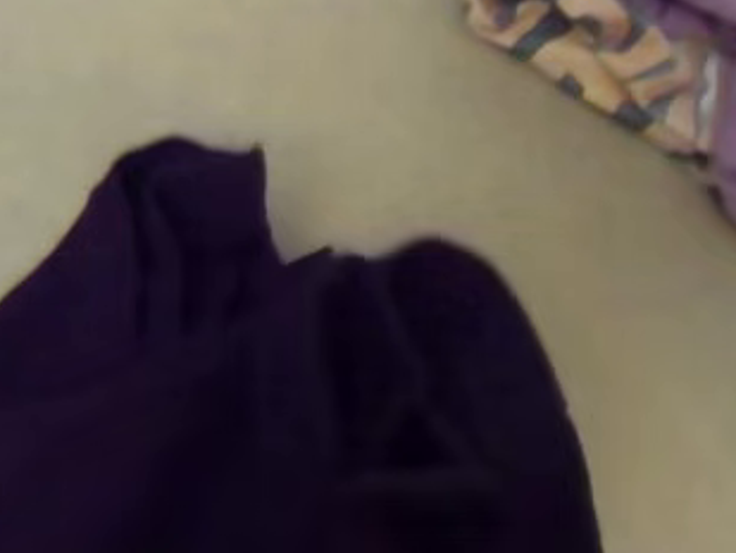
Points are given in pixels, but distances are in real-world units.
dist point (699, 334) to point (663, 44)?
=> 12.5 cm
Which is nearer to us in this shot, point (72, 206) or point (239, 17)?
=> point (72, 206)
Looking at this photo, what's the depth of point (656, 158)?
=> 35.6 cm
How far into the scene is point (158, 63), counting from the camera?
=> 31.5 cm
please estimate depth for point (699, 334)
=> 31.0 cm
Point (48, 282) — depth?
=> 22.3 cm
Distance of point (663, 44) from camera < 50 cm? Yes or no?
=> yes
